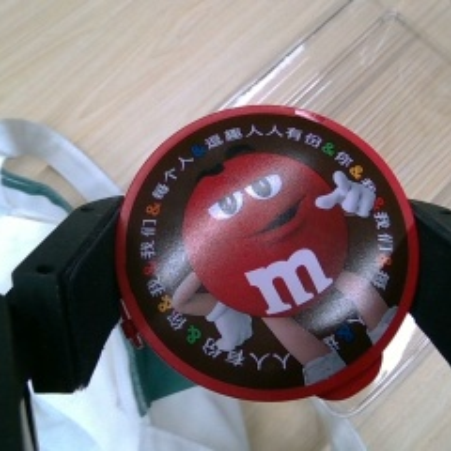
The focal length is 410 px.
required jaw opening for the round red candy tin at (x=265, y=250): 6.4cm
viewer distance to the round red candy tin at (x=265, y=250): 8.5cm
